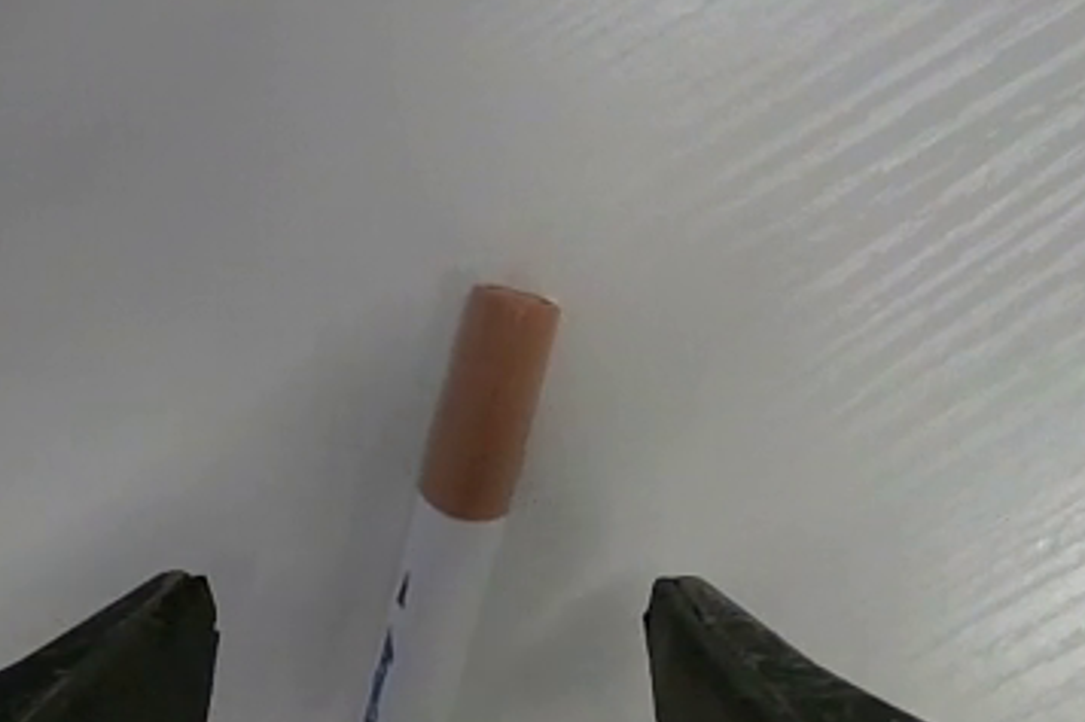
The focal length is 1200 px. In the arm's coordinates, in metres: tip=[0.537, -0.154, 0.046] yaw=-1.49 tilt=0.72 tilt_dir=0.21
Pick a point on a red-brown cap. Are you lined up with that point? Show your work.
Red-brown cap: pixel (489, 406)
Where the gripper would land if lowered straight down: (442, 561)
Offset right in the picture ~ 0.008 m
Offset up in the picture ~ 0.022 m
Picture right, in the arm's axes = (cos(yaw), sin(yaw)) = (cos(-1.49), sin(-1.49)) = (0.081, -0.997)
Picture up, in the arm's axes = (-sin(yaw), cos(yaw)) = (0.997, 0.081)
Move = offset right * picture right + offset up * picture up = 0.008 * (0.081, -0.997) + 0.022 * (0.997, 0.081) = (0.023, -0.006) m
New position = tip + move = (0.537, -0.154) + (0.023, -0.006) = (0.560, -0.160) m
Distance to move = sqrt(0.023**2 + (-0.006)**2) = 0.024 m
Lined up (within 0.02 m)? 0.024 >= 0.02, so no
